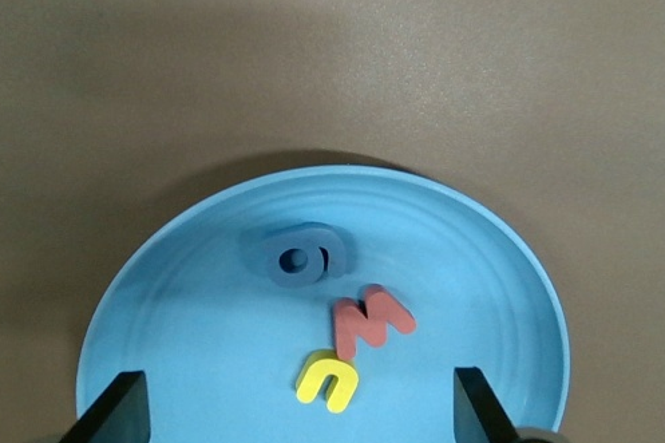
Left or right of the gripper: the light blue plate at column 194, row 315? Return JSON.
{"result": "left"}
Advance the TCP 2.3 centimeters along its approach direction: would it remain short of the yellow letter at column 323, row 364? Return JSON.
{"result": true}
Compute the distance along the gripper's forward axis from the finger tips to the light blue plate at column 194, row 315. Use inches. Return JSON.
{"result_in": 1.9}
